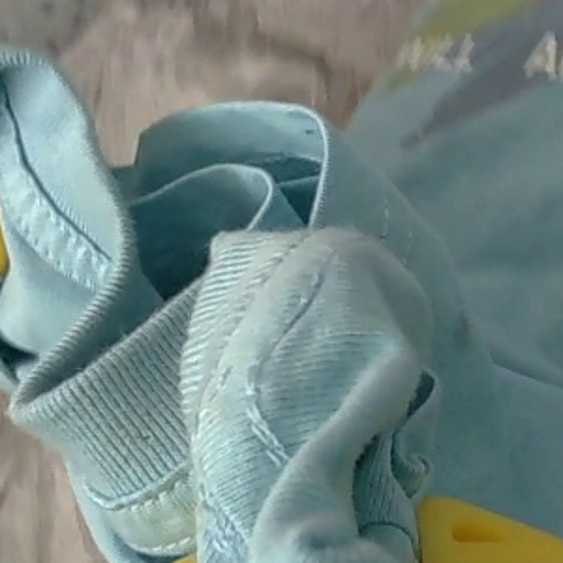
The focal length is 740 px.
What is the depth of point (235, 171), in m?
0.119
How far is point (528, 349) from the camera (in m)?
0.216
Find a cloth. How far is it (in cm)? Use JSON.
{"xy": [250, 385], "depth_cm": 6.3}
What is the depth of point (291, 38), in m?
0.384
